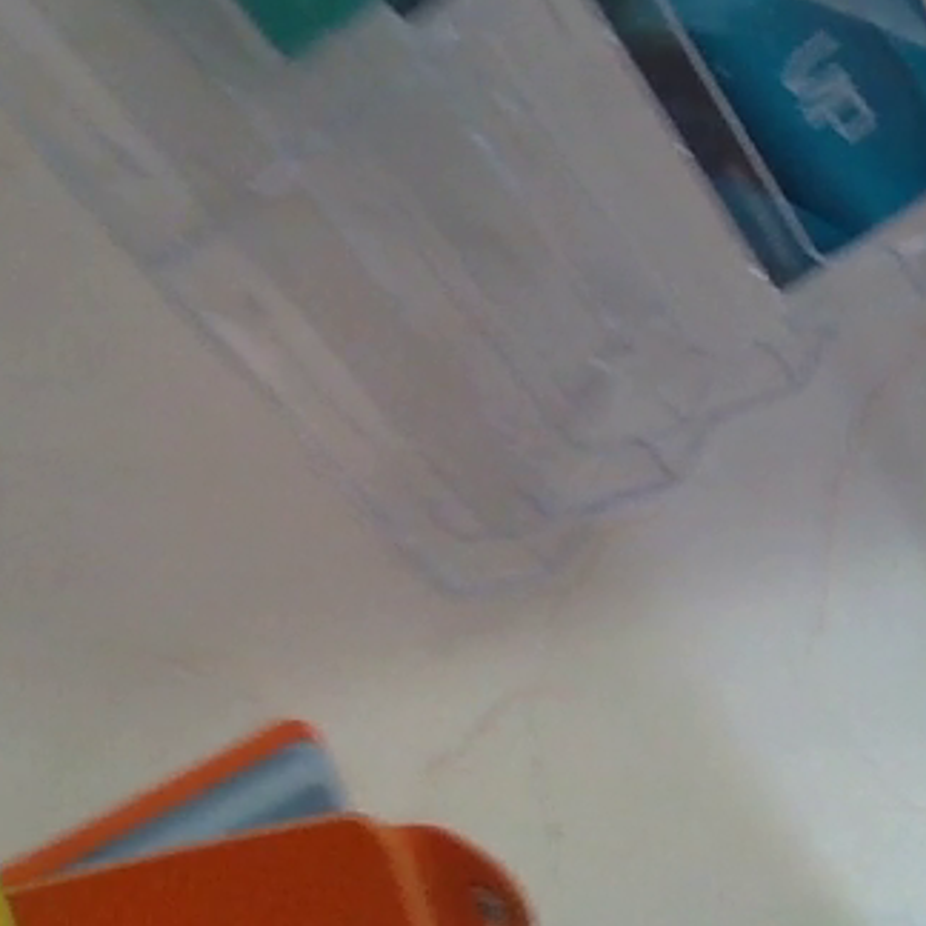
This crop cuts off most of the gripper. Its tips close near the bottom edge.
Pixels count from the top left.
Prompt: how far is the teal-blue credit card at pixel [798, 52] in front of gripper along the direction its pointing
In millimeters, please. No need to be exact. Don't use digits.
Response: One hundred seventy-one millimetres

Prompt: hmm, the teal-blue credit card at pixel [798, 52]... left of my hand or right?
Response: Right

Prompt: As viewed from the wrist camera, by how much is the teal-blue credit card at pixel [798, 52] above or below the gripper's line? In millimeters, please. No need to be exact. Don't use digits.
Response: Fifty-five millimetres up

